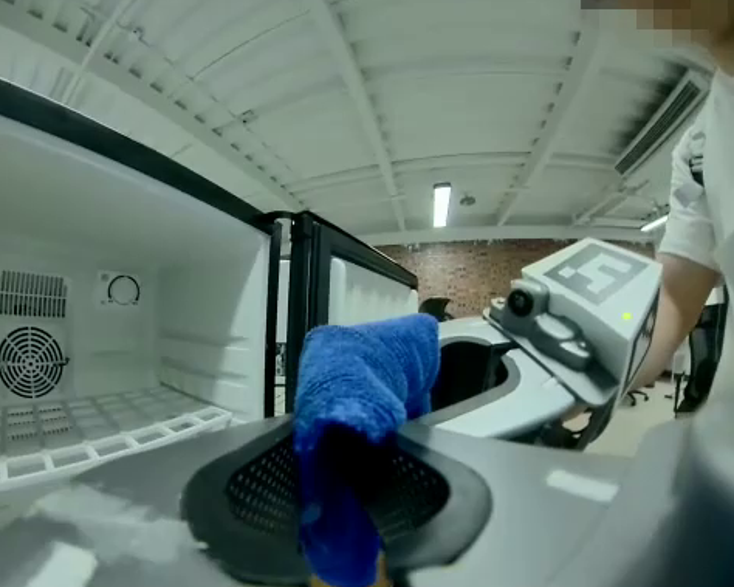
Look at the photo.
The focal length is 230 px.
Input: how far away is point x=435, y=257 from the camera in this shot
(in centimetres) Reply in plain English.
Output: Roughly 383 cm.
Input: From this vantage point, how far off is point x=152, y=161? (in centimetres) Reply in plain English.
Output: Looks like 10 cm.
Input: Guess how far point x=352, y=163 is from the lens. (in centimetres) Reply in plain English.
Output: I'd say 254 cm.
Input: how far past point x=239, y=154 is point x=347, y=206, depth-wise
(in centimetres) Reply in plain English.
Output: 150 cm more distance.
Input: Pick the farther one: point x=496, y=254 or point x=147, y=332. Reply in plain English.
Output: The farther one is point x=496, y=254.
